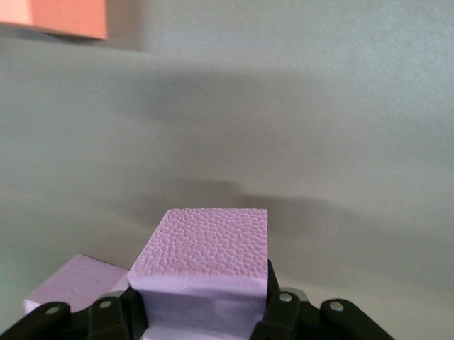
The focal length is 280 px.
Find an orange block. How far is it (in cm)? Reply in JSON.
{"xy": [81, 18], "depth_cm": 17.7}
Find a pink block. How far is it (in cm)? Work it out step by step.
Position in the image: (199, 273)
Edge pixels: (128, 274), (267, 274)
Apparent span = 267 - 128 = 139 px
True span ~ 5.9 cm
Distance = focal length * true span / apparent span = 280 * 5.9 / 139 = 11.9 cm
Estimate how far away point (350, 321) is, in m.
0.10
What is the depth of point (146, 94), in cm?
20.9
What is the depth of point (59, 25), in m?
0.16
